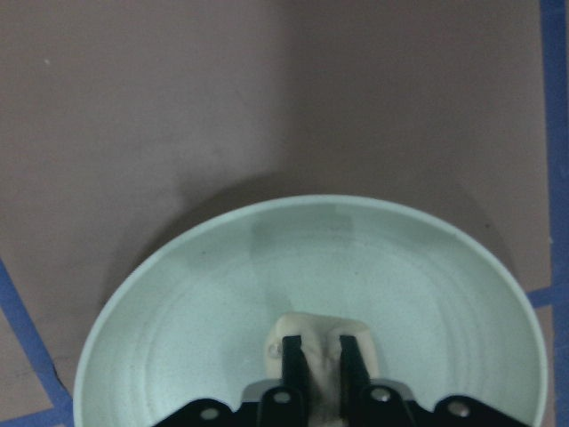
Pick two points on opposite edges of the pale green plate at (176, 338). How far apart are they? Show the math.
True span ~ 16.6 cm
Edge pixels: (102, 311), (532, 309)
Apparent span = sqrt((532 - 102)**2 + (311 - 309)**2) = 430 px
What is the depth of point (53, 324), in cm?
18.2
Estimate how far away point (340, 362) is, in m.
0.143
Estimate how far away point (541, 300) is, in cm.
19.3
